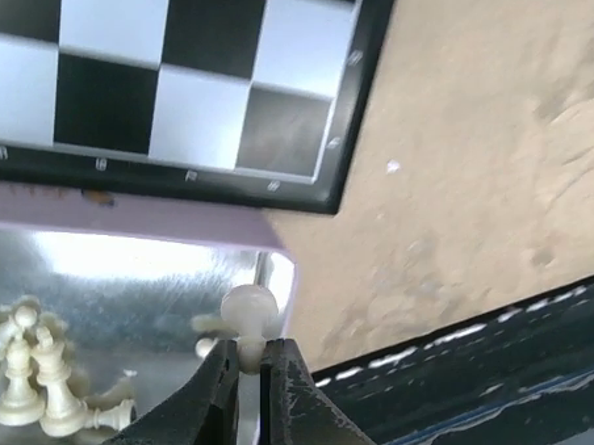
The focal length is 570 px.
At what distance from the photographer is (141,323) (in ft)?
0.790

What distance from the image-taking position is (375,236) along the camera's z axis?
26.2 centimetres

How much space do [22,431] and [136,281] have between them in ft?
0.274

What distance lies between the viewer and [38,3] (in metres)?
0.173

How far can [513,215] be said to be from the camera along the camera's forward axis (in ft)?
0.922

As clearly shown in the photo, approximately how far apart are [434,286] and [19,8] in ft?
0.699

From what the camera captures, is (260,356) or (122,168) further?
(122,168)

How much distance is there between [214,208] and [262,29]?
2.59 inches

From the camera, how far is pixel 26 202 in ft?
0.588

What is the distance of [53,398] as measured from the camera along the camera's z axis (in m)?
0.229

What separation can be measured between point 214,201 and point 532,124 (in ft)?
0.497

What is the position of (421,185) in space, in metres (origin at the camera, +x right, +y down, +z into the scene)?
(0.056, -0.016, 0.258)

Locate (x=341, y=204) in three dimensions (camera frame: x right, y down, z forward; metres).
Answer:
(0.019, -0.008, 0.248)

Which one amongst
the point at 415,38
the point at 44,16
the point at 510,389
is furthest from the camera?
the point at 510,389

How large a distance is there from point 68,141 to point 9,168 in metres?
0.022

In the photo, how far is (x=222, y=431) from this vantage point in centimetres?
8.6

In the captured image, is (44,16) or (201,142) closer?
(44,16)

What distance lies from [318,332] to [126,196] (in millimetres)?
118

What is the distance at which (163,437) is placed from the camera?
79 millimetres

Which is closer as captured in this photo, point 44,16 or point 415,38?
point 44,16

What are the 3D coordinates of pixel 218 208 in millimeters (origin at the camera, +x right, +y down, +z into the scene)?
(-30, -5, 216)

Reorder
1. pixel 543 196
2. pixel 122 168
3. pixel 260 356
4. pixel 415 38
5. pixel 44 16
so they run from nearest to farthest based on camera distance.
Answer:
pixel 260 356, pixel 44 16, pixel 122 168, pixel 415 38, pixel 543 196

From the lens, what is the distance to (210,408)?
92 millimetres
